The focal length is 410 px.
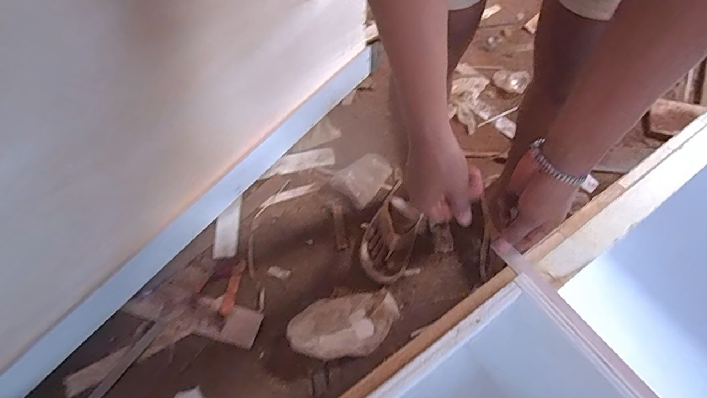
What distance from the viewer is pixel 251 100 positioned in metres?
0.857

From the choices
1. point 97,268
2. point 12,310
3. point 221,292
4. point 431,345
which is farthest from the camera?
point 221,292

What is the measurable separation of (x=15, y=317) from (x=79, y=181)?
256 millimetres

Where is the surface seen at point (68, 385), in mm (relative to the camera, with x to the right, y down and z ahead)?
(-558, 368, 855)

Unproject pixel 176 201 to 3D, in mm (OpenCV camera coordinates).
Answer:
(-353, 5, 855)

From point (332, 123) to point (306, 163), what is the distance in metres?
0.141

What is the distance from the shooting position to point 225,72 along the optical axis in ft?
2.482

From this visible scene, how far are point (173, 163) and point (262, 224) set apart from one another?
0.872ft

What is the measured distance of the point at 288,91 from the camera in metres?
0.940

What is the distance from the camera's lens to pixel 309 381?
0.819 meters

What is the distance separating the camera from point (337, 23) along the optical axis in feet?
3.071

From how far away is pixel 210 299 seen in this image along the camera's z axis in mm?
912

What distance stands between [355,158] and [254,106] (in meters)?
0.304

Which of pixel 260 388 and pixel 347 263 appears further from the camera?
pixel 347 263

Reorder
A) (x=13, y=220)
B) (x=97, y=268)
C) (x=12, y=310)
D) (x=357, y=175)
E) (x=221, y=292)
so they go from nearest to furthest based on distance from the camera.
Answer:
(x=13, y=220), (x=12, y=310), (x=97, y=268), (x=221, y=292), (x=357, y=175)

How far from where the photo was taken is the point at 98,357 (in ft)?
2.868

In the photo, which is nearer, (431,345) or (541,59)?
(431,345)

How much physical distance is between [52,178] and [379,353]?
631mm

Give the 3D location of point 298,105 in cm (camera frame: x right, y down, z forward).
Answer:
(-13.2, -23.0, 101.8)

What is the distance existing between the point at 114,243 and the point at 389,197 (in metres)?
0.576

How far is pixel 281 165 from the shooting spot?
1062 millimetres

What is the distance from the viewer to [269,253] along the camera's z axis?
0.958 m

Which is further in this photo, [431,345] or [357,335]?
[357,335]
